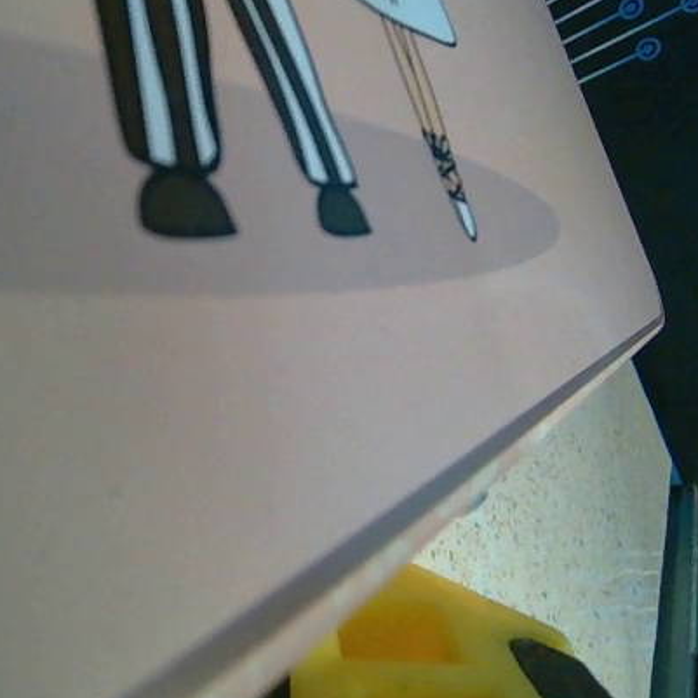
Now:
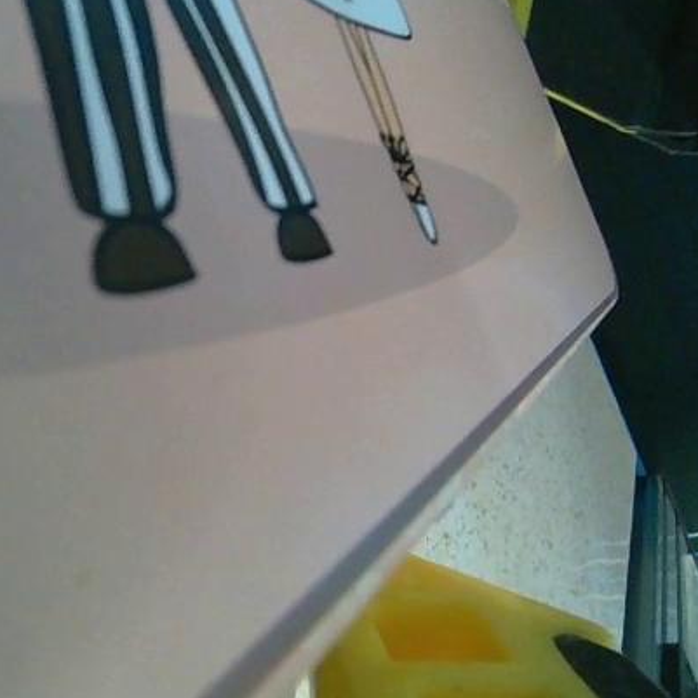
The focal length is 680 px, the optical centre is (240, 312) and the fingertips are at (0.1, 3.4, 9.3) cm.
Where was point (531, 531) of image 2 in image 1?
[562, 528]
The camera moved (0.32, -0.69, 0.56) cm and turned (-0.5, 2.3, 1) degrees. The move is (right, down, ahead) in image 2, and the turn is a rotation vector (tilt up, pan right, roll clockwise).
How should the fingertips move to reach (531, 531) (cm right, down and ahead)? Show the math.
Match in image 1: (562, 528)
Lens distortion: small
With the camera's turn undone = (562, 528) rotated by (0.5, -2.3, -1) degrees = (532, 512)
Disparity in y = 512 - 531 = -19 px
Pixels from centre = 512 - 312 = 200 px
Depth = (focal length * move down - pixels from centre * move ahead) / disparity = (680 * (-0.69) - 200 * 0.56) / (-19) = (-469.2 - 112) / (-19) = -581.2 / (-19) = 30.6 cm
Right of the camera ~ 13.3 cm
Down from the camera ~ 10.0 cm
From the fingertips = (right, down, depth) - fingertips = (13.3, 10.0, 30.6) - (0.1, 3.4, 9.3) = (13.2, 6.6, 21.3) cm
Between the fingers? no
